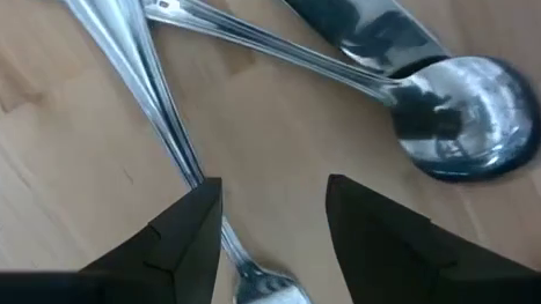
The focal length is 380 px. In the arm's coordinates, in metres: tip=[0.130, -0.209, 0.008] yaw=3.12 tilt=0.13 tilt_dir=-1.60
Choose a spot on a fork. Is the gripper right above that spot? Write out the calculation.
Fork: at (133, 79)
Where the gripper would land: (268, 169)
Error right in the image ≈ -0.043 m
Error up in the image ≈ 0.031 m
Image right, in the arm's axes = (cos(yaw), sin(yaw)) = (cos(3.12), sin(3.12)) = (-1.000, 0.022)
Image up, in the arm's axes = (-sin(yaw), cos(yaw)) = (-0.022, -1.000)
Move = error right × image right + error up × image up = -0.043 × (-1.000, 0.022) + 0.031 × (-0.022, -1.000) = (0.042, -0.032) m
New position = tip + move = (0.130, -0.209) + (0.042, -0.032) = (0.172, -0.241) m
Distance to move = √(0.042² + (-0.032)²) = 0.053 m
Lined up (within 0.02 m)? 0.053 ≥ 0.02, so no
